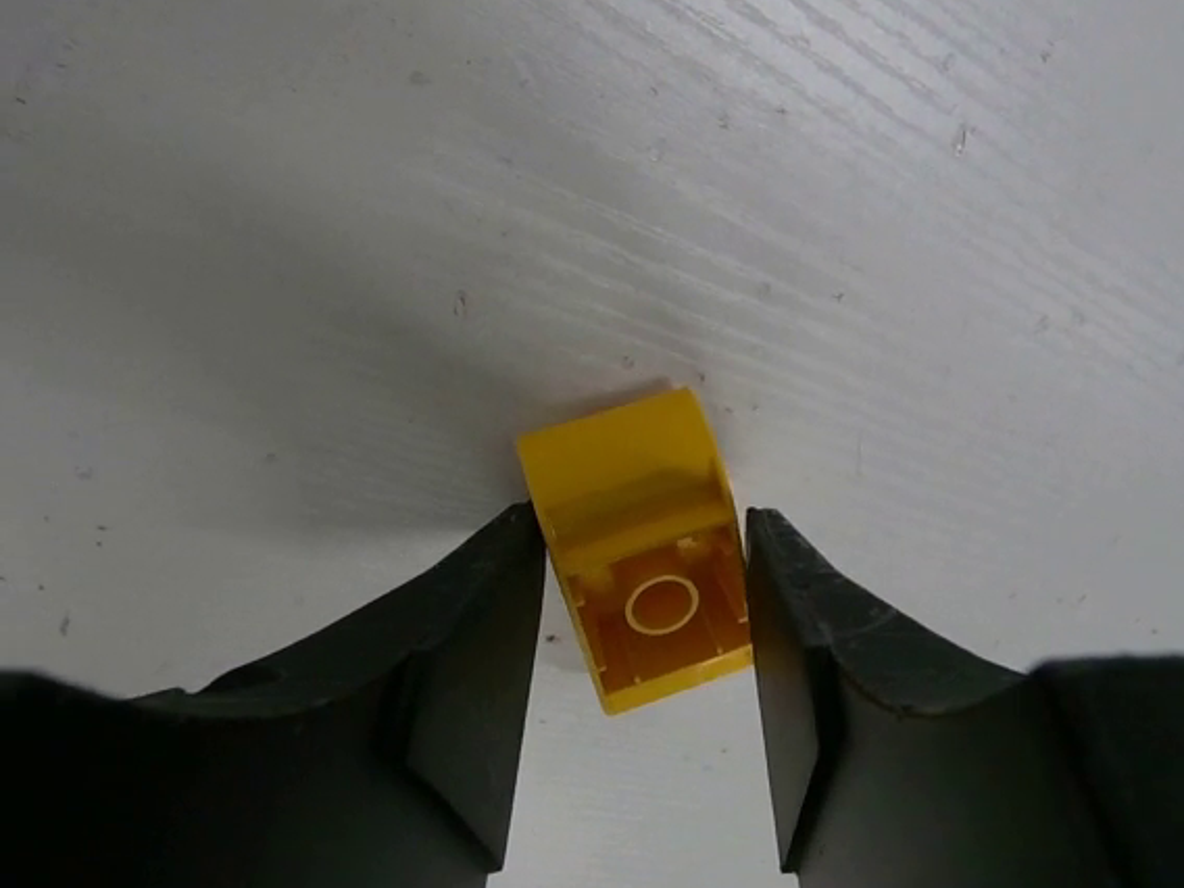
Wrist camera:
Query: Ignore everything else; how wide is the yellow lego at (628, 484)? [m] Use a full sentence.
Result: The real-world width of the yellow lego at (628, 484) is close to 0.031 m.
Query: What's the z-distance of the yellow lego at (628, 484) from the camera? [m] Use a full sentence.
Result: The yellow lego at (628, 484) appears at a camera distance of 0.139 m.
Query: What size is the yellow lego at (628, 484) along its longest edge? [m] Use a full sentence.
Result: The maximum extent of the yellow lego at (628, 484) is roughly 0.054 m.
